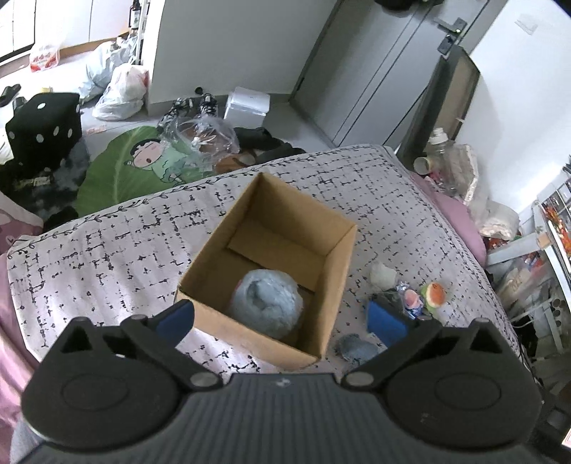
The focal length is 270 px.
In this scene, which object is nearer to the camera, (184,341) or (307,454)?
(307,454)

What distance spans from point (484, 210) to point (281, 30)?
1236mm

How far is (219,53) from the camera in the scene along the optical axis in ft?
3.338

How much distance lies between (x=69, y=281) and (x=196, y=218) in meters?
0.201

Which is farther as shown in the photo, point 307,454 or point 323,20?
point 323,20

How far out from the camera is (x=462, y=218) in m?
0.647

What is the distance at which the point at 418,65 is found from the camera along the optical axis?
882 millimetres

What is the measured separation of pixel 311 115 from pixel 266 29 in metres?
0.612

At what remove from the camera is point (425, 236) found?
1.741ft

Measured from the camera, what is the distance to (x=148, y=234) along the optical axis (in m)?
0.324

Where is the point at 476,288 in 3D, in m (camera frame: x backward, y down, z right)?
(-0.506, 0.119, 0.467)

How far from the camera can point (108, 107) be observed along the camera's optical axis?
92.3cm

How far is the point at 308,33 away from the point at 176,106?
83.1 cm

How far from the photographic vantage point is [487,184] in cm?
83.2

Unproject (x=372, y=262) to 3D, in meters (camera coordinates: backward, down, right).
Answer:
(-0.447, 0.043, 0.159)

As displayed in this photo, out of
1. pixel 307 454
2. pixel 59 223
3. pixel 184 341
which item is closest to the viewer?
pixel 307 454

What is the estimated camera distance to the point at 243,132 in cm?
113.4

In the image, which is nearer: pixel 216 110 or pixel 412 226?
pixel 412 226

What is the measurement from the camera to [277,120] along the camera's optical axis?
1.402 m

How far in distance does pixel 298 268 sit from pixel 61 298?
1.076 ft

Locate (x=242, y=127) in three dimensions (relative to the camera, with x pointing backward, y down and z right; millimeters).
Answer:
(-1194, -534, -192)

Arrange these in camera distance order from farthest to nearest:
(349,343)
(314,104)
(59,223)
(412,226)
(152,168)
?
(314,104)
(152,168)
(59,223)
(412,226)
(349,343)

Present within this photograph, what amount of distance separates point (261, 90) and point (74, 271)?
1.433 m
